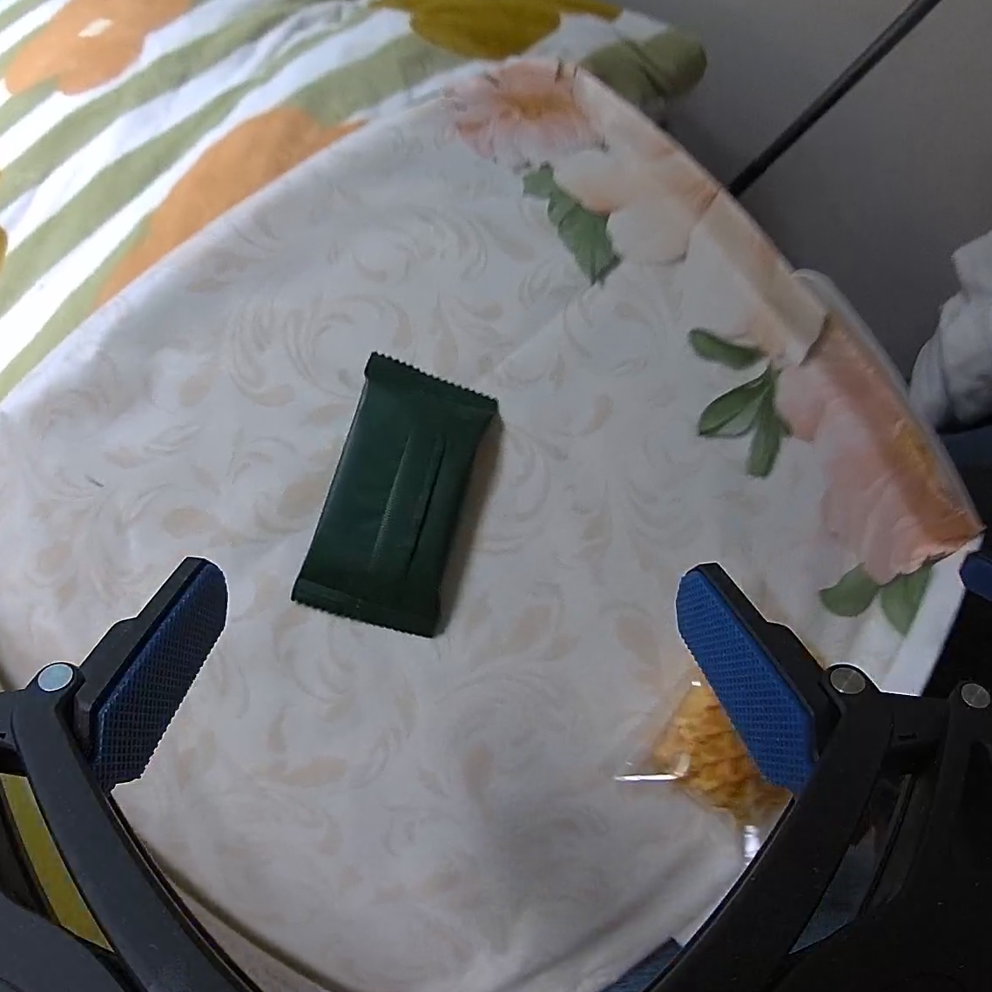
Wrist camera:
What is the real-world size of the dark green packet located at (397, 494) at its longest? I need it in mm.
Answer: 96
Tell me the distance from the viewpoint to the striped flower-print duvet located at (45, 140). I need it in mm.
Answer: 417
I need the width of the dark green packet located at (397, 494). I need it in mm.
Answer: 49
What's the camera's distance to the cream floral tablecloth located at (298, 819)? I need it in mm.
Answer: 150
